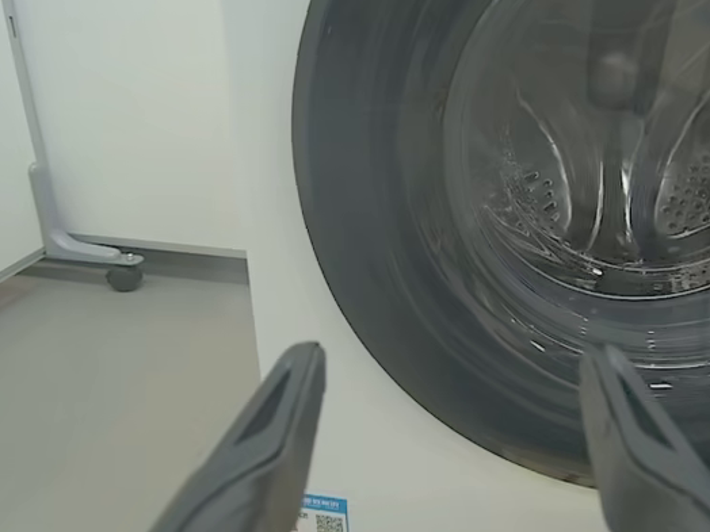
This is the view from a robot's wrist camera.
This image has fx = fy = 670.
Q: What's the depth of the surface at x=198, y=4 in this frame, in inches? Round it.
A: About 39 inches
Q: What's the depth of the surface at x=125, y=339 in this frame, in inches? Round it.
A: About 44 inches
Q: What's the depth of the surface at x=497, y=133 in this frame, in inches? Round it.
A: About 18 inches
